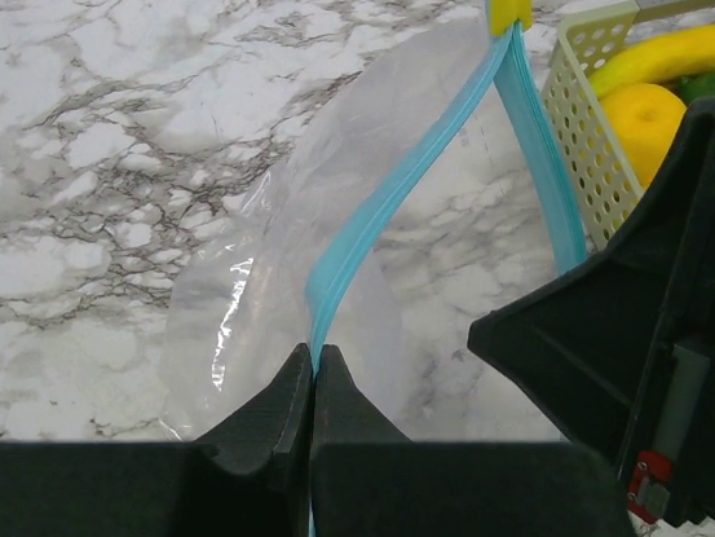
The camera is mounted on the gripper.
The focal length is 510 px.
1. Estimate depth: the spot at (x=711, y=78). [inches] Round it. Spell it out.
fifteen inches
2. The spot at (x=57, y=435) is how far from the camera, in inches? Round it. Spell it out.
fourteen inches
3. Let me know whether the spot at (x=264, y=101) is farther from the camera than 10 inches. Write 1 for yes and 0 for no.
1
